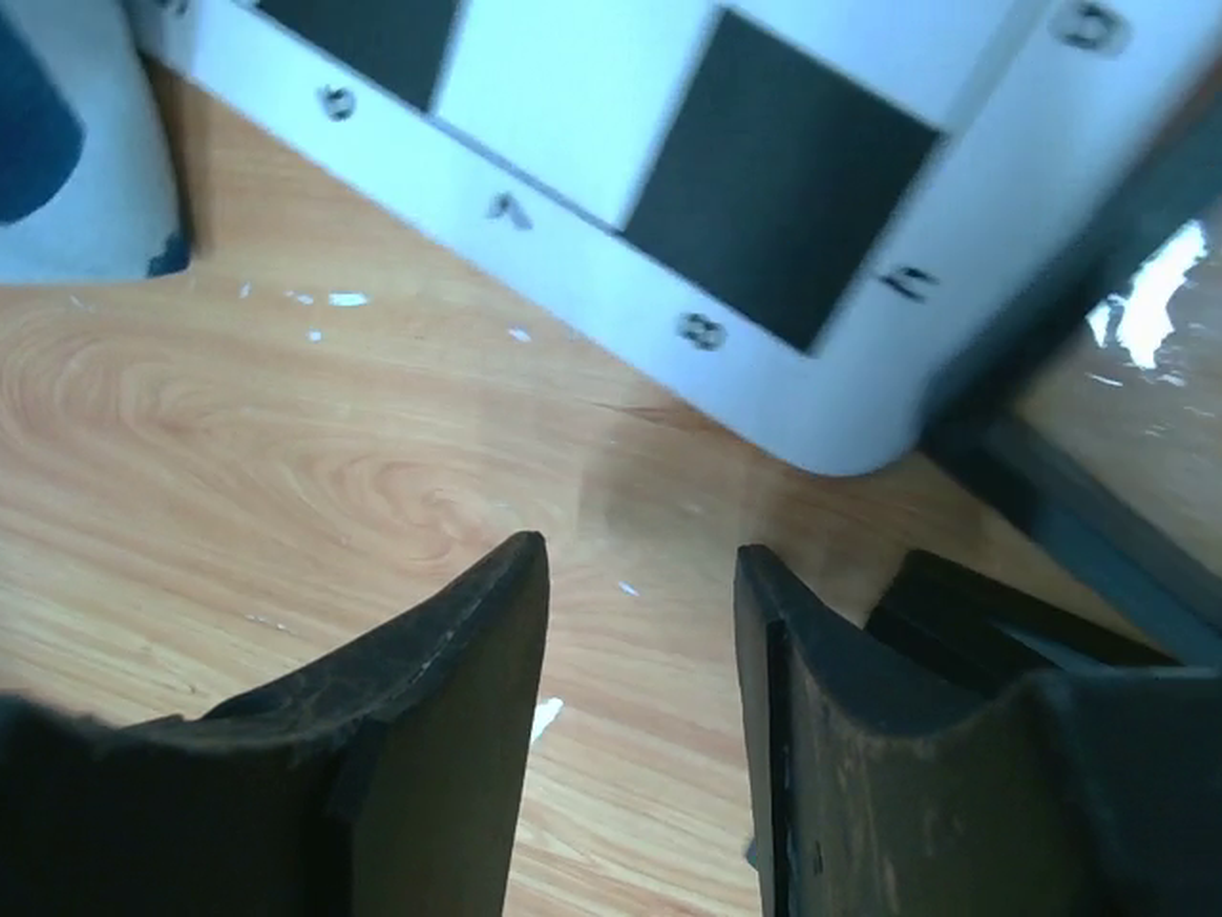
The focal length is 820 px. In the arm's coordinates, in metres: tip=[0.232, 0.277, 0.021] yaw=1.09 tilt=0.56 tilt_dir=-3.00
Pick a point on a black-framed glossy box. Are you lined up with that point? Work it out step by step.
Black-framed glossy box: pixel (1217, 409)
Spot straight below the gripper: (655, 531)
Error right in the picture: about 0.085 m
Error up in the picture: about 0.035 m
Picture right, in the arm's axes = (cos(yaw), sin(yaw)) = (cos(1.09), sin(1.09)) = (0.462, 0.887)
Picture up, in the arm's axes = (-sin(yaw), cos(yaw)) = (-0.887, 0.462)
Move = error right * picture right + error up * picture up = 0.085 * (0.462, 0.887) + 0.035 * (-0.887, 0.462) = (0.008, 0.092) m
Goal = tip + move = (0.232, 0.277) + (0.008, 0.092) = (0.240, 0.369) m
Length of the move = sqrt(0.008^2 + 0.092^2) = 0.092 m
Lined up (within 0.02 m)? 0.092 >= 0.02, so no
